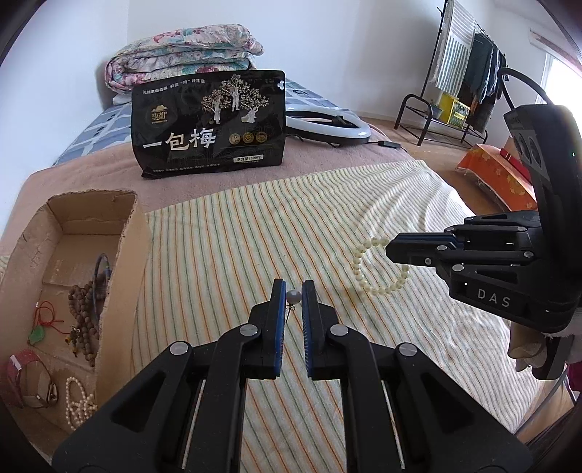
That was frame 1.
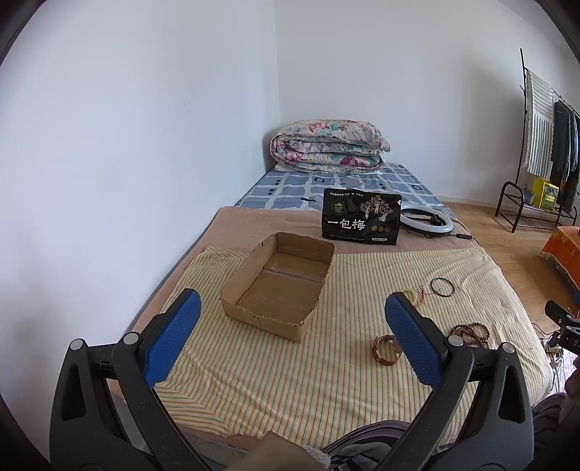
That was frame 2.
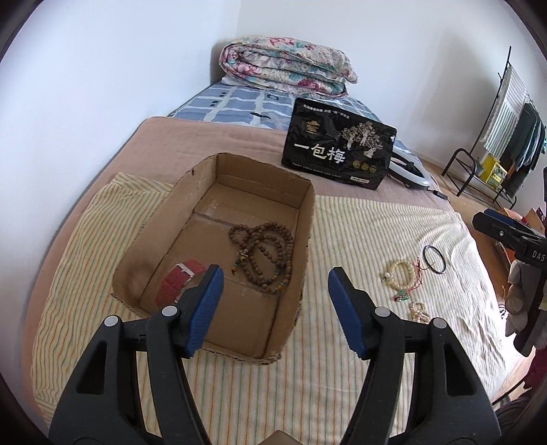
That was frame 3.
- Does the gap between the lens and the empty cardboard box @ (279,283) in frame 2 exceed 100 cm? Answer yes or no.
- No.
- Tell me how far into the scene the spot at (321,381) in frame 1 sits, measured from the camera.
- 15 cm.
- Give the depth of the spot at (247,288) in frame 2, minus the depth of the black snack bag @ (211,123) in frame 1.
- 20 cm.
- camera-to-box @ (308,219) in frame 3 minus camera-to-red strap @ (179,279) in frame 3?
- 10 cm.
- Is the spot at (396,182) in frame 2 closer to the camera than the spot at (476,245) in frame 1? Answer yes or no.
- No.
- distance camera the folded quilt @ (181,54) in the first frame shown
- 67 cm.
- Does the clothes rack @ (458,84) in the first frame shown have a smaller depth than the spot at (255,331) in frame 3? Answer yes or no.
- No.
